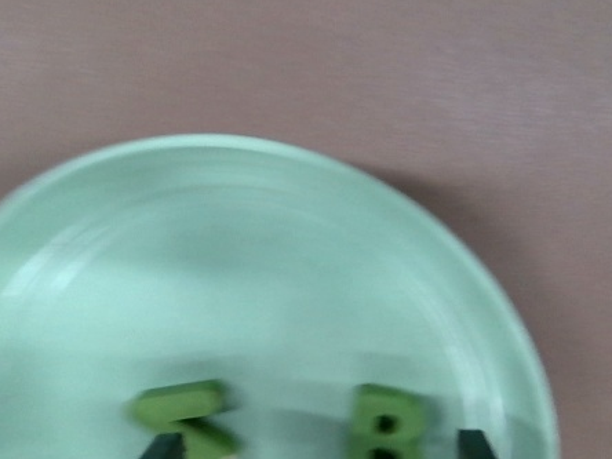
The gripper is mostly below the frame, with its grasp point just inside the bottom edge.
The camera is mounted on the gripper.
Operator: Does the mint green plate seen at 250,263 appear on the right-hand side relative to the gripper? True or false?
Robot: false
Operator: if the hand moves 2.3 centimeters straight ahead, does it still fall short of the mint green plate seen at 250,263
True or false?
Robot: false
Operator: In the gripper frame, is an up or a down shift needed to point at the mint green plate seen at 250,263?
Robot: up
